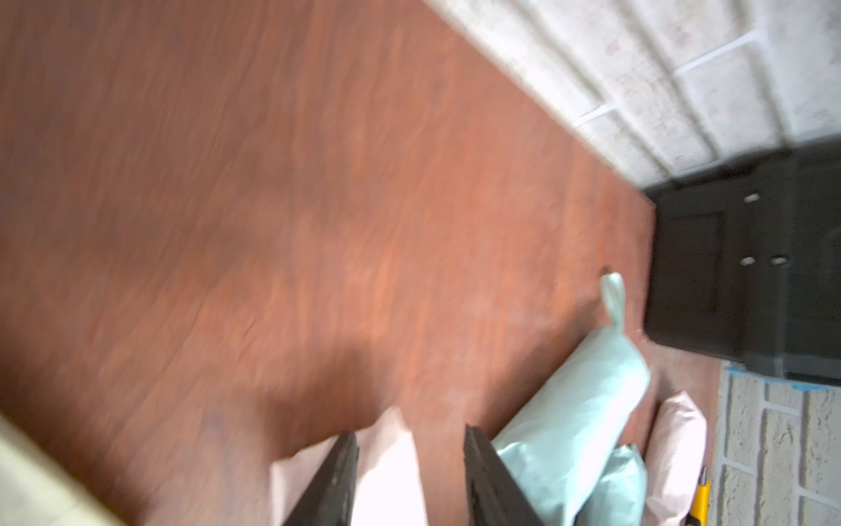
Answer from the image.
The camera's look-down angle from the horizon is 57°.
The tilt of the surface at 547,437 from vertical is 38°.
